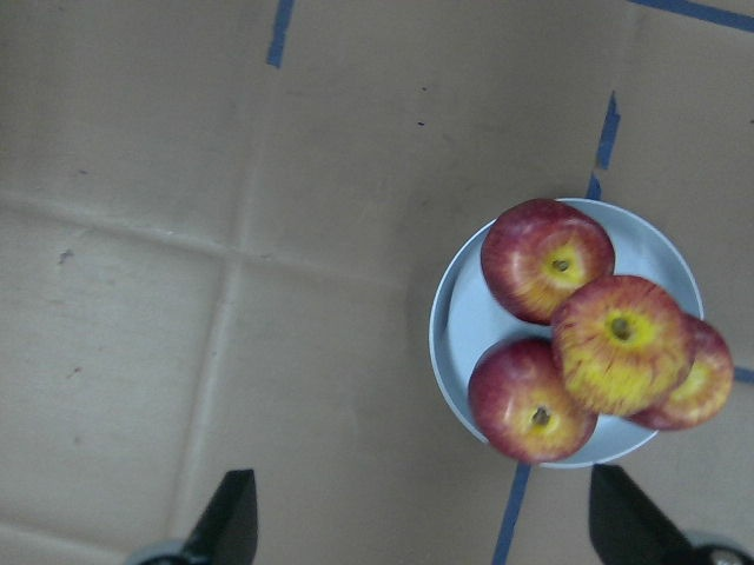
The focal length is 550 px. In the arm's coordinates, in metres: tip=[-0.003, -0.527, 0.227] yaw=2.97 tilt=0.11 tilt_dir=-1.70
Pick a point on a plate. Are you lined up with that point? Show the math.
Plate: at (469, 323)
Going straight down, the gripper lands at: (401, 365)
Error right in the image ≈ 0.048 m
Error up in the image ≈ 0.030 m
Image right, in the arm's axes = (cos(yaw), sin(yaw)) = (cos(2.97), sin(2.97)) = (-0.985, 0.171)
Image up, in the arm's axes = (-sin(yaw), cos(yaw)) = (-0.171, -0.985)
Move = error right × image right + error up × image up = 0.048 × (-0.985, 0.171) + 0.030 × (-0.171, -0.985) = (-0.052, -0.021) m
Goal = tip + move = (-0.003, -0.527) + (-0.052, -0.021) = (-0.055, -0.548) m
Length of the move = √((-0.052)² + (-0.021)²) = 0.056 m
Lined up (within 0.02 m)? 0.056 ≥ 0.02, so no
